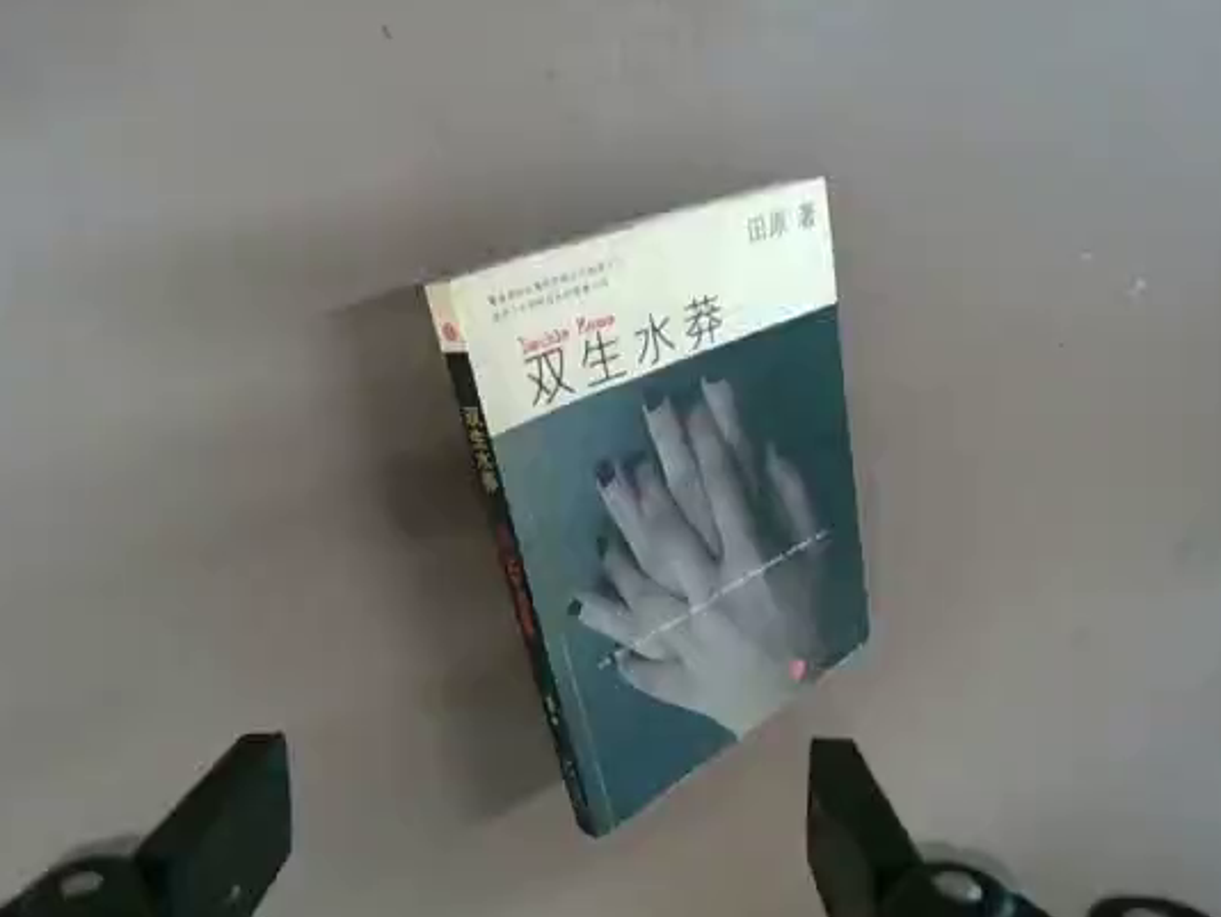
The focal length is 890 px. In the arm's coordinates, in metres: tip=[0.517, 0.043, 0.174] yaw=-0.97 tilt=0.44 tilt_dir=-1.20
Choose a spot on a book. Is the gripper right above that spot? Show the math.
Book: at (645, 369)
Where the gripper would land: (377, 507)
Offset right in the picture ≈ 0.090 m
Offset up in the picture ≈ 0.046 m
Picture right, in the arm's axes = (cos(yaw), sin(yaw)) = (cos(-0.97), sin(-0.97)) = (0.565, -0.825)
Picture up, in the arm's axes = (-sin(yaw), cos(yaw)) = (0.825, 0.565)
Move = offset right · picture right + offset up · picture up = 0.090 · (0.565, -0.825) + 0.046 · (0.825, 0.565) = (0.089, -0.048) m
Target = tip + move = (0.517, 0.043) + (0.089, -0.048) = (0.606, -0.005) m
Distance to move = √(0.089² + (-0.048)²) = 0.101 m
Lined up (within 0.02 m)? 0.101 ≥ 0.02, so no
